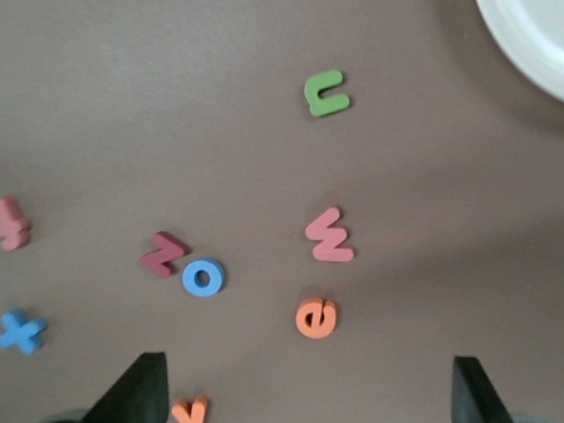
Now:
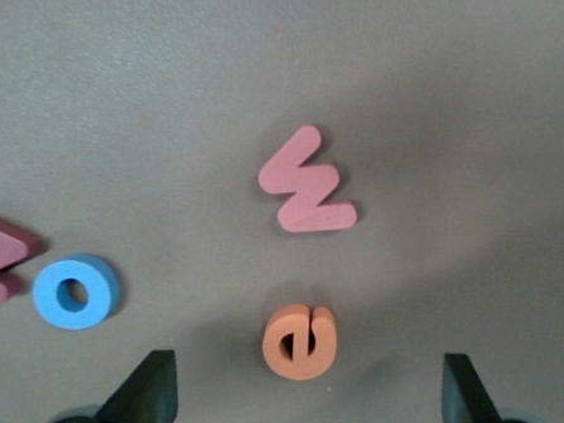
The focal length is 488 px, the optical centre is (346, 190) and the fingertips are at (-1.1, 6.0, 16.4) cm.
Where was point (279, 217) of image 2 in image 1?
[313, 252]
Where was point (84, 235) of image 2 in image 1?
[210, 247]
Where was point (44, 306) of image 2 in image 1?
[187, 283]
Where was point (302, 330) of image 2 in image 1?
[317, 311]
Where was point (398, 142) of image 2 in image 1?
[380, 218]
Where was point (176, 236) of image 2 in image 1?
[257, 254]
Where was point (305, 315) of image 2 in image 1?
[320, 304]
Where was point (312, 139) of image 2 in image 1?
[335, 214]
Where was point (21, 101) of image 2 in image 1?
[189, 174]
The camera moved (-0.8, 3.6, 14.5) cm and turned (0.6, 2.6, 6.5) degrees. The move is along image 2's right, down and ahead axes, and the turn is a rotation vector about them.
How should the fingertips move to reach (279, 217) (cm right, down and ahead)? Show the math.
Match in image 1: (313, 252)
Lens distortion: small
With the camera's turn undone = (313, 252) rotated by (-0.6, -2.6, -6.5) degrees = (298, 262)
Disparity in y = 262 − 217 = 45 px
Pixels from centre = 262 − 190 = 72 px
Depth = (focal length × move down − pixels from centre × move ahead) ÷ disparity = (488 × 3.6 − 72 × 14.5) ÷ 45 = (1756.8 − 1044) ÷ 45 = 712.8 ÷ 45 = 15.8 cm
Right of the camera = (x − centre x) × depth ÷ focal length = (279 − 346) × 15.8 ÷ 488 = -2.2 cm
Down from the camera = (y − centre y) × depth ÷ focal length = (217 − 190) × 15.8 ÷ 488 = 0.9 cm
From the fingertips = (right, down, depth) − fingertips = (-2.2, 0.9, 15.8) − (-1.1, 6.0, 16.4) = (-1.1, -5.1, -0.6) cm
Would closing now pinch that exact spot? no
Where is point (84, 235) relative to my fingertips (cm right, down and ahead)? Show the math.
Match in image 1: (210, 247)
Lens distortion: small
With the camera's turn undone = (210, 247) rotated by (-0.6, -2.6, -6.5) degrees = (193, 270)
Disparity in x = 193 − 84 = 109 px
Pixels from centre = 193 − 346 = -153 px
Depth = (focal length × move right − pixels from centre × move ahead) ÷ disparity = (488 × (-0.8) − (-153) × 14.5) ÷ 109 = (-390.4 − (-2218.5)) ÷ 109 = 1828.1 ÷ 109 = 16.8 cm
Right of the camera = (x − centre x) × depth ÷ focal length = (84 − 346) × 16.8 ÷ 488 = -9.0 cm
Down from the camera = (y − centre y) × depth ÷ focal length = (235 − 190) × 16.8 ÷ 488 = 1.5 cm
From the fingertips = (right, down, depth) − fingertips = (-9.0, 1.5, 16.8) − (-1.1, 6.0, 16.4) = (-7.9, -4.5, 0.4) cm
Would closing now pinch that exact spot? no
